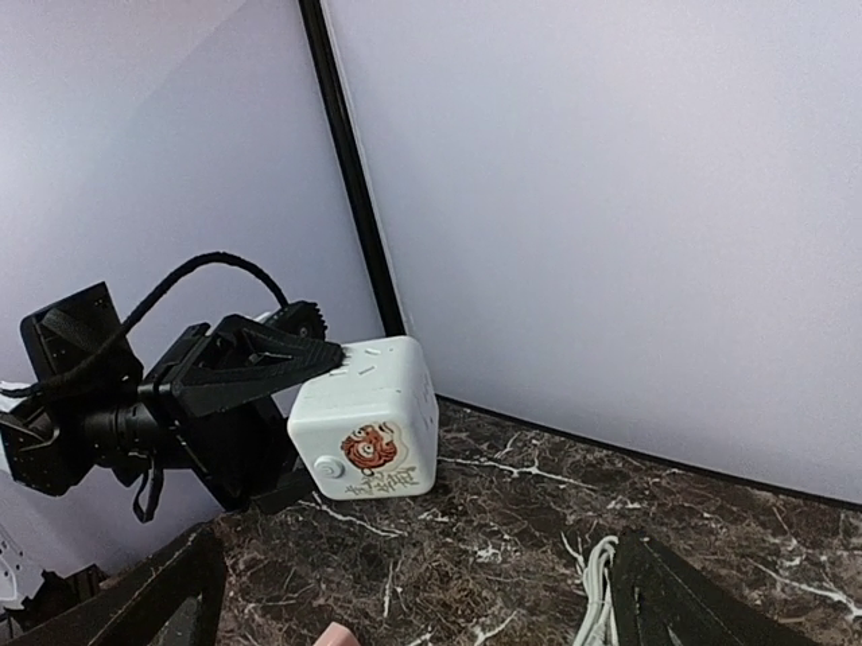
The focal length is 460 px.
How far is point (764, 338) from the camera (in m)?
0.428
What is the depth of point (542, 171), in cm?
57.4
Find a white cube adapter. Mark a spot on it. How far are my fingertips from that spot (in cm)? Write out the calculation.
Where the fingertips would meet: pixel (420, 558), depth ~ 9.4 cm
White cube adapter: pixel (364, 423), depth ~ 18.3 cm
Ahead = object depth - fingertip depth = 18.3 - 9.4 = 8.9 cm
Right of the fingertips ~ -2.2 cm
Down from the fingertips ~ -1.2 cm
Total distance = sqrt(ahead**2 + right**2 + down**2) = sqrt(8.9**2 + (-2.2)**2 + (-1.2)**2) = 9.2 cm
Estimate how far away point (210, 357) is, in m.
0.221
